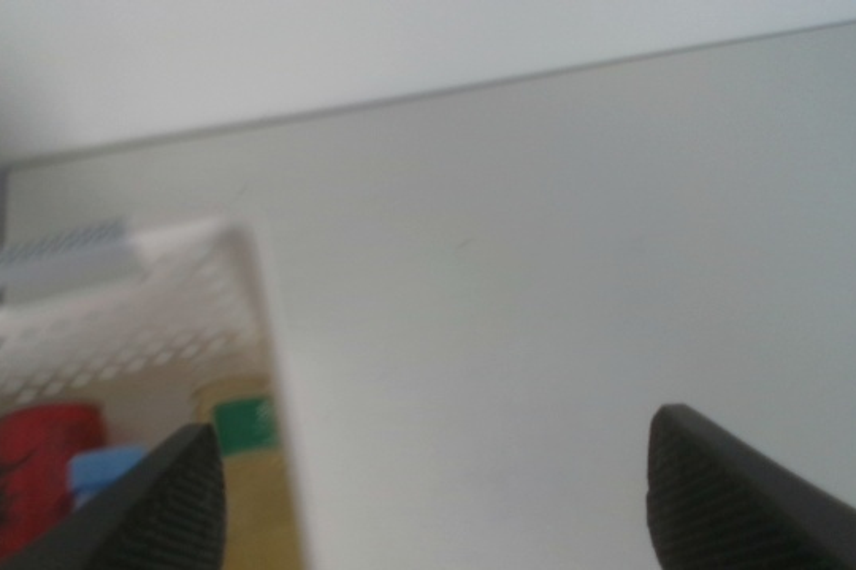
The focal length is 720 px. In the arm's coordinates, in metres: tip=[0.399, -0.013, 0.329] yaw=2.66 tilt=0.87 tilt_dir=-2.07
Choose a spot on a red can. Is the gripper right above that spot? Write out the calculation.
Red can: at (42, 461)
Spot straight below the gripper: below the image
Error right in the image ≈ -0.200 m
Error up in the image ≈ 0.075 m
Image right, in the arm's axes = (cos(yaw), sin(yaw)) = (cos(2.66), sin(2.66)) = (-0.886, 0.463)
Image up, in the arm's axes = (-sin(yaw), cos(yaw)) = (-0.463, -0.886)
Move = error right * image right + error up * image up = -0.200 * (-0.886, 0.463) + 0.075 * (-0.463, -0.886) = (0.142, -0.159) m
Goal = tip + move = (0.399, -0.013) + (0.142, -0.159) = (0.541, -0.172) m
Length of the move = sqrt(0.142^2 + (-0.159)^2) = 0.213 m
Lined up (within 0.02 m)? 0.213 >= 0.02, so no
